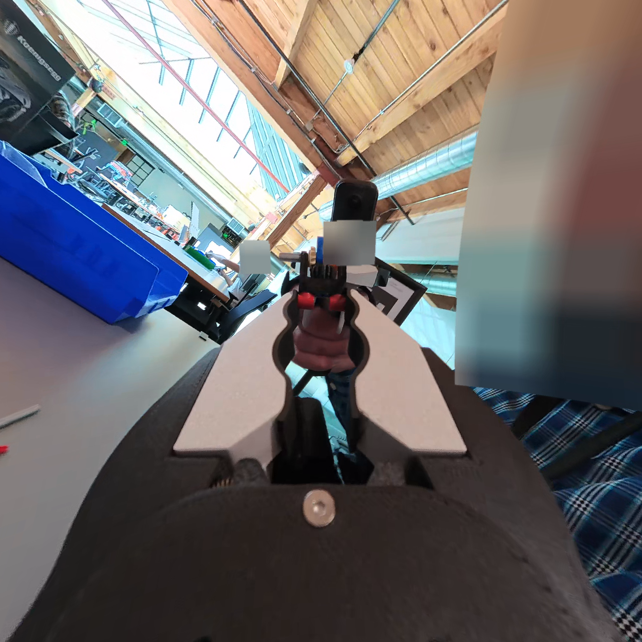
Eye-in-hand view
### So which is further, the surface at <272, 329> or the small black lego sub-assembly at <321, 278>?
the small black lego sub-assembly at <321, 278>

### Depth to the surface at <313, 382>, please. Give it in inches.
around 162.7 inches

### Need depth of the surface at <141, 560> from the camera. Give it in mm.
around 43 millimeters

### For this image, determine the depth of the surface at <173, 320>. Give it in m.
around 0.584 meters

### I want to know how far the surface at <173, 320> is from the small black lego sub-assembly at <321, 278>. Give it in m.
around 0.550 meters

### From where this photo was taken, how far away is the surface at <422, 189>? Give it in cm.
around 377.0 centimeters

